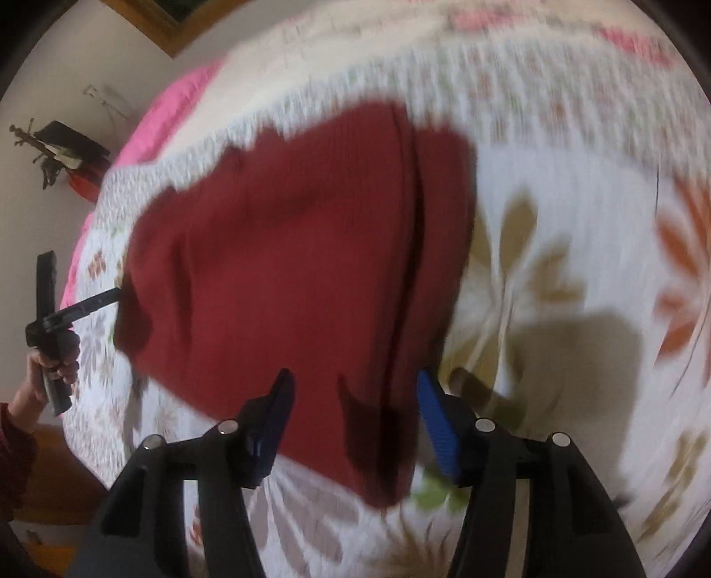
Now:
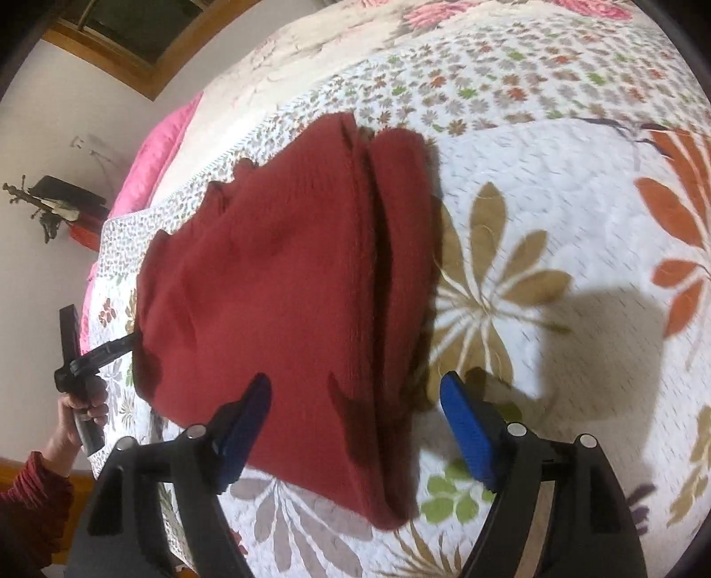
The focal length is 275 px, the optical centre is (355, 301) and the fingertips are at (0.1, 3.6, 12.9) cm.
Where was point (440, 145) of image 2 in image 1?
[481, 149]
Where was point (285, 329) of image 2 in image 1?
[299, 305]
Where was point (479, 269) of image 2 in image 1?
[504, 273]
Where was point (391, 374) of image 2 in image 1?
[408, 363]
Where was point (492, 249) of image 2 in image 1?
[518, 256]
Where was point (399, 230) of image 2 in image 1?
[434, 225]
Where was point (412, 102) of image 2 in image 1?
[457, 103]
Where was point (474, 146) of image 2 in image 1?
[513, 157]
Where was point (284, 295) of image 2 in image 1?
[303, 270]
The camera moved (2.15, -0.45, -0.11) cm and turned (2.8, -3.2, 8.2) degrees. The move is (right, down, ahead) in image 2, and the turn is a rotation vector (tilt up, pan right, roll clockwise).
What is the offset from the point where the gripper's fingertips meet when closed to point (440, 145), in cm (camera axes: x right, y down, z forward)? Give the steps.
Same point in image 1: (481, 149)
Lens distortion: too large to triangulate
Estimated depth ≈ 14.2 cm
Right of the camera ≈ 5.1 cm
Down from the camera ≈ -9.5 cm
From the fingertips = (right, down, depth) − fingertips = (5.1, -9.5, 14.2) − (0.1, 3.6, 12.9) = (5.0, -13.1, 1.3) cm
Between the fingers? no
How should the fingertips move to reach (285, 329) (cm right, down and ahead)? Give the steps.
Same point in image 1: (299, 305)
Lens distortion: small
With the camera's turn undone = (299, 305) rotated by (-2.8, 3.2, -8.2) degrees = (317, 325)
Shift in x = 317 − 285 = 32 px
Pixels from centre = 317 − 355 = -38 px
Depth = (focal length × move right − pixels from centre × move ahead) / shift = (275 × 2.15 − (-38) × (-0.11)) / 32 = (591.25 − 4.18) / 32 = 587.07 / 32 = 18.3 cm
Right of the camera = (x − centre x) × depth / focal length = (285 − 355) × 18.3 / 275 = -4.7 cm
Down from the camera = (y − centre y) × depth / focal length = (329 − 301) × 18.3 / 275 = 1.9 cm
From the fingertips = (right, down, depth) − fingertips = (-4.7, 1.9, 18.3) − (0.1, 3.6, 12.9) = (-4.8, -1.7, 5.4) cm
Between the fingers? no
